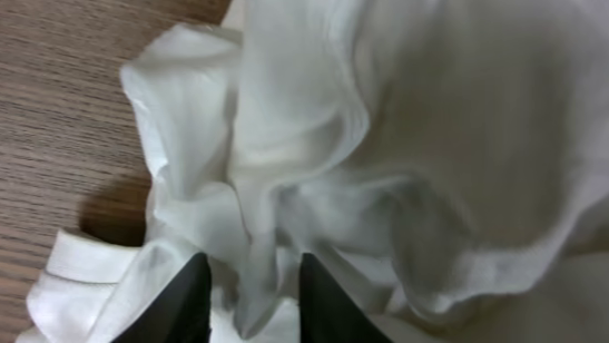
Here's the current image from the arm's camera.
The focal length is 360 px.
distance left right from fingers to the white cloth seen at <376, 124>?
Options: left: 0.03 m | right: 0.03 m

right: 0.03 m

If we only count the gripper's forward direction, how far is the white cloth seen at <376, 124> from the fingertips, in metres?

0.02 m

